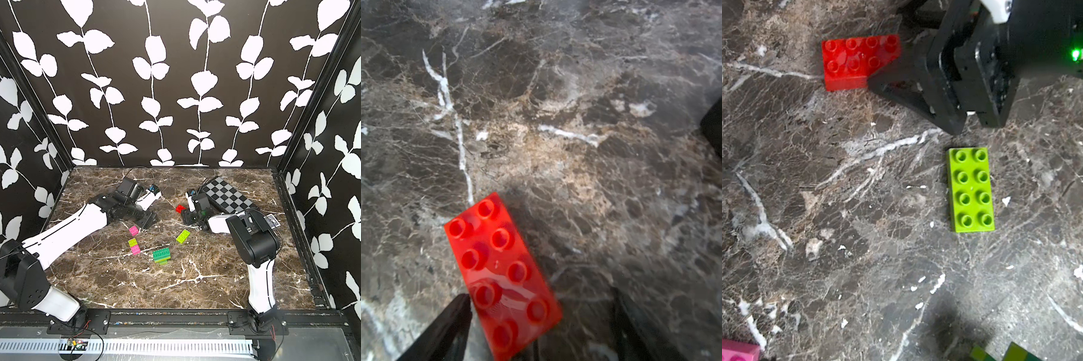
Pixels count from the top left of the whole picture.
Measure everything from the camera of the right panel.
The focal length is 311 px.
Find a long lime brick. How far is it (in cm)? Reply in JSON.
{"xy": [970, 189], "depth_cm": 24.9}
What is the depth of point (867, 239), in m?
0.250
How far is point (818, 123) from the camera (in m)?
0.259
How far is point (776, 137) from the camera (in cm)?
25.6
